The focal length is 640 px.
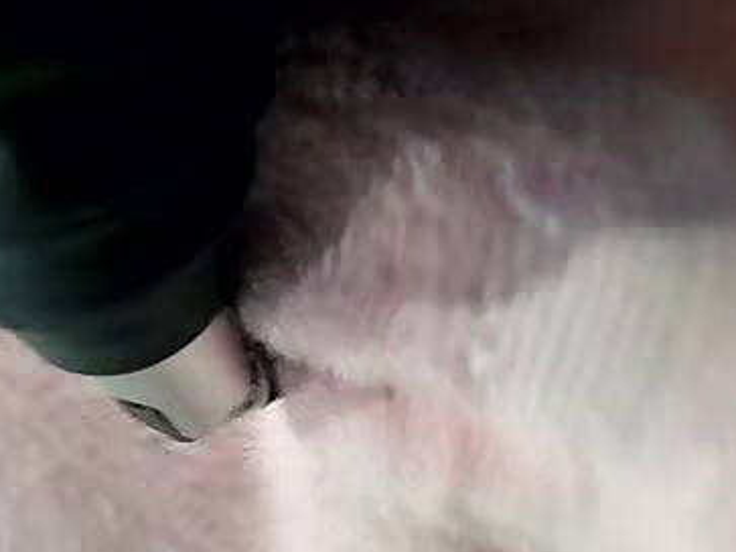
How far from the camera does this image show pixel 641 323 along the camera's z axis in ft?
0.330

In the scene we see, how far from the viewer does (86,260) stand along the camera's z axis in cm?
7.2

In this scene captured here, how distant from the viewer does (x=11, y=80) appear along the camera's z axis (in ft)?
0.186

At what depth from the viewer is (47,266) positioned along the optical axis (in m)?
0.071

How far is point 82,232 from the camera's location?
69mm
